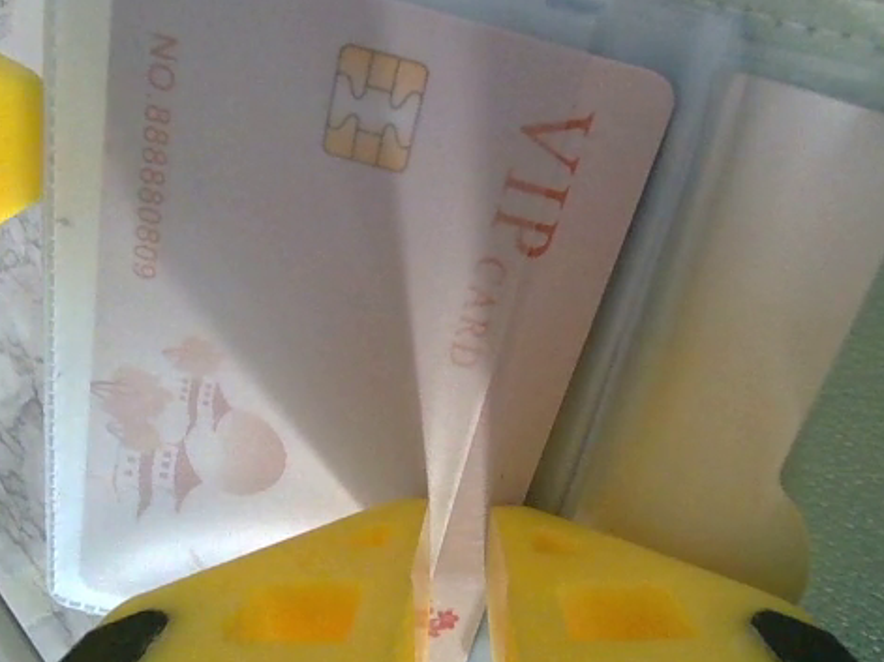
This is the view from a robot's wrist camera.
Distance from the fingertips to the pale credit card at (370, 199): 4 centimeters.
